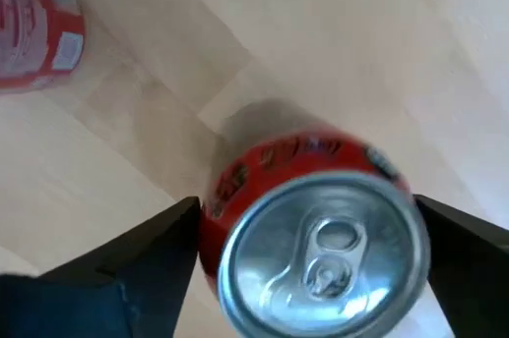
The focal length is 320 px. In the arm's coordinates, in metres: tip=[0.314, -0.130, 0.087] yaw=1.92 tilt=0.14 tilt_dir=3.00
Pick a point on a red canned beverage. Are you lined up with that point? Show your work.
Red canned beverage: pixel (315, 250)
Going straight down, the gripper lands at: (306, 216)
Offset right in the image ≈ -0.001 m
Offset up in the image ≈ -0.001 m
Image right, in the arm's axes = (cos(yaw), sin(yaw)) = (cos(1.92), sin(1.92)) = (-0.342, 0.940)
Image up, in the arm's axes = (-sin(yaw), cos(yaw)) = (-0.940, -0.342)
Move = offset right × image right + offset up × image up = -0.001 × (-0.342, 0.940) + (-0.001) × (-0.940, -0.342) = (0.001, -0.001) m
Target = tip + move = (0.314, -0.130) + (0.001, -0.001) = (0.315, -0.131) m
Length of the move = √(0.001² + (-0.001)²) = 0.001 m
Lined up (within 0.02 m)? 0.001 < 0.02, so yes
